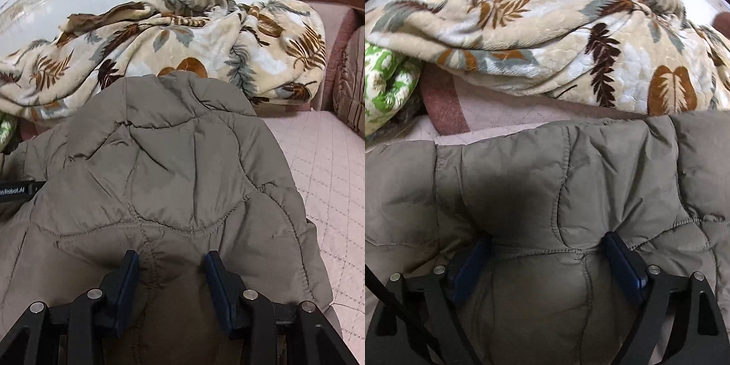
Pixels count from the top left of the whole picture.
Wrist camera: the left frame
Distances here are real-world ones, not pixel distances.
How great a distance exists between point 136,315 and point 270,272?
81 mm

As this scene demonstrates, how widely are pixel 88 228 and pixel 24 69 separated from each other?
52.0cm

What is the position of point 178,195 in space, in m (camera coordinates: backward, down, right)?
(-0.139, 0.009, -0.003)

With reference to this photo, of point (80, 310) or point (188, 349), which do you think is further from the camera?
point (188, 349)

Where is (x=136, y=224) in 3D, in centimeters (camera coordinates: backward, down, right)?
(-13.1, 2.8, -3.1)

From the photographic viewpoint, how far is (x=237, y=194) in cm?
13.7

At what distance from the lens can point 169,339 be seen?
3.16 inches

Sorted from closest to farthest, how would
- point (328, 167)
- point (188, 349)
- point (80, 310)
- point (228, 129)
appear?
1. point (80, 310)
2. point (188, 349)
3. point (228, 129)
4. point (328, 167)

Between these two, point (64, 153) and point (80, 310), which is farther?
point (64, 153)

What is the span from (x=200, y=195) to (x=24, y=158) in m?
0.234

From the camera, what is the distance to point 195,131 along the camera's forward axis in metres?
0.166

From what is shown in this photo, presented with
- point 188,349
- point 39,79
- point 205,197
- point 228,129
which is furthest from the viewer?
point 39,79

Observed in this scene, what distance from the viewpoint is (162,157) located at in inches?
6.11

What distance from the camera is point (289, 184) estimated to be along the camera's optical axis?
5.43 inches

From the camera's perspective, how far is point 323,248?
0.563 ft

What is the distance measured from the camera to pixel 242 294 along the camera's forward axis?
69mm

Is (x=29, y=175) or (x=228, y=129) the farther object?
(x=29, y=175)

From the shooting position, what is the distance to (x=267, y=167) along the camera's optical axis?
14.6cm

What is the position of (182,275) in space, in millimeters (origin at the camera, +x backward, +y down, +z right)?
(-110, 55, 1)

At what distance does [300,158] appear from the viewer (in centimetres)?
28.5

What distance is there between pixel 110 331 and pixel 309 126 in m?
0.470

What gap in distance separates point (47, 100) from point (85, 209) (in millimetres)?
369

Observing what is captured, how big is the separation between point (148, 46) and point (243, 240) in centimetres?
41.5
